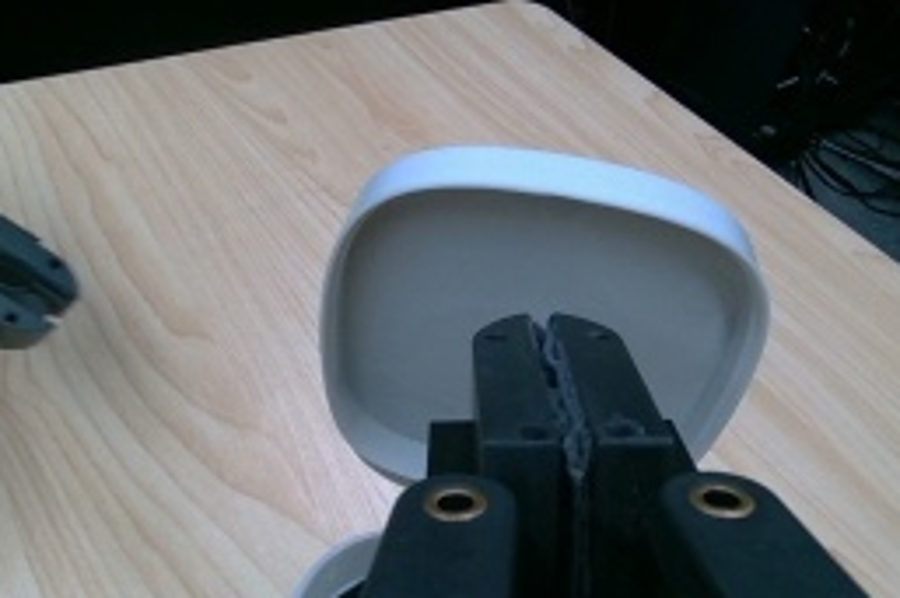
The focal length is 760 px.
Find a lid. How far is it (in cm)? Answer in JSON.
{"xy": [495, 232], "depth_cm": 10.5}
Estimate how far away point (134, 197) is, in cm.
36.5
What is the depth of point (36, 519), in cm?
25.2
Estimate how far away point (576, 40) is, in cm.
54.7
